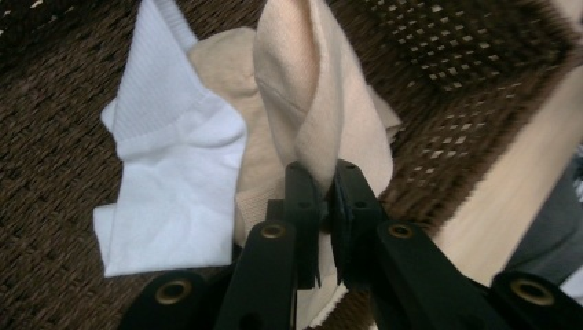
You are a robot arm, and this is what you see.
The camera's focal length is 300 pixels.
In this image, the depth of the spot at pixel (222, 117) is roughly 212 millimetres.
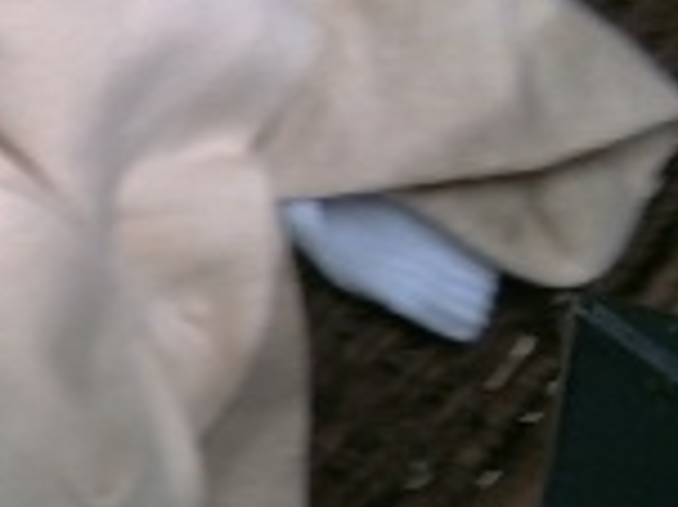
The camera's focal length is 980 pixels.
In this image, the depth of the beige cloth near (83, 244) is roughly 159 millimetres.
